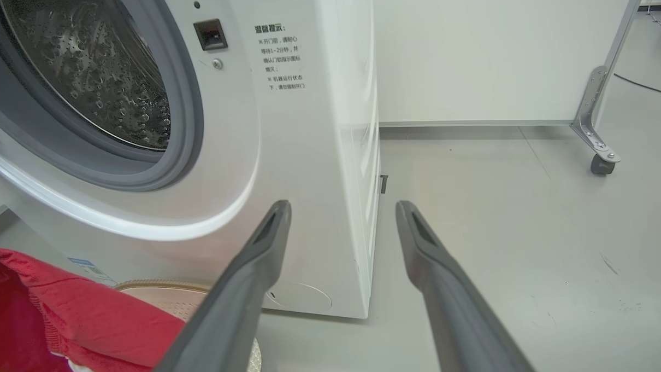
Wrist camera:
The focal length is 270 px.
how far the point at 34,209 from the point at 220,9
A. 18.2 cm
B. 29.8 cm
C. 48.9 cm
C.

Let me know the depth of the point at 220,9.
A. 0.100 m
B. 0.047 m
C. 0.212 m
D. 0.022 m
C.

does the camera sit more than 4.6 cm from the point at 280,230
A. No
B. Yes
B.

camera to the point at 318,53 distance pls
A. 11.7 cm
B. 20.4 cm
B.

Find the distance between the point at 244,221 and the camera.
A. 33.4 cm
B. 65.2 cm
A.

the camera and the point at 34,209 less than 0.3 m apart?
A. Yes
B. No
B.

